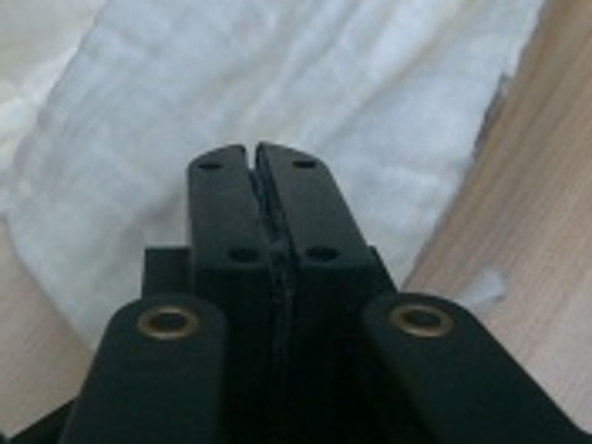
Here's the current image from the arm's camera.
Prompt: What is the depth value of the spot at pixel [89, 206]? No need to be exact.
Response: 133 mm

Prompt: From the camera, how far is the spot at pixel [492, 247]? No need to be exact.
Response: 171 mm

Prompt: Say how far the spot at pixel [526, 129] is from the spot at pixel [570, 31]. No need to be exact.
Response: 33 mm

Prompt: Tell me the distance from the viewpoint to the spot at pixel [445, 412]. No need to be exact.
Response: 64 mm

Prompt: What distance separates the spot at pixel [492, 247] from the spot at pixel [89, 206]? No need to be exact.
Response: 91 mm

